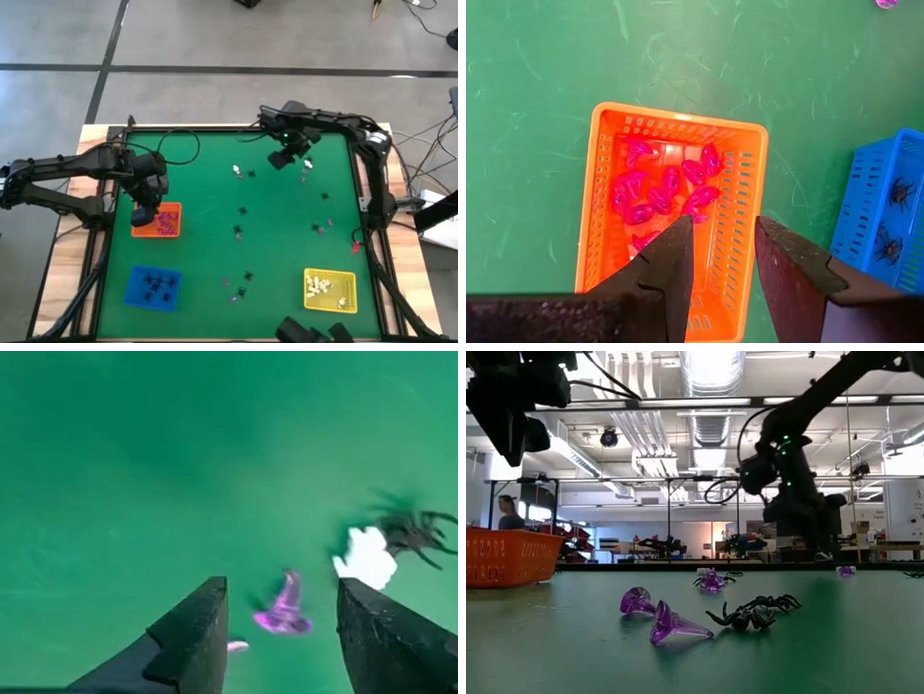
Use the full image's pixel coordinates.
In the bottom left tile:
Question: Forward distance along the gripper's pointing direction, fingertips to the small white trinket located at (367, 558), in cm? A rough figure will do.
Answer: 5 centimetres

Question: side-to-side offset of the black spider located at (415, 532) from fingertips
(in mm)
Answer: 51 millimetres right

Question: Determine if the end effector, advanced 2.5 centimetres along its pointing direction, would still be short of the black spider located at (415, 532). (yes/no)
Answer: yes

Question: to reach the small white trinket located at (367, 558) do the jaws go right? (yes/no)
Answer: yes

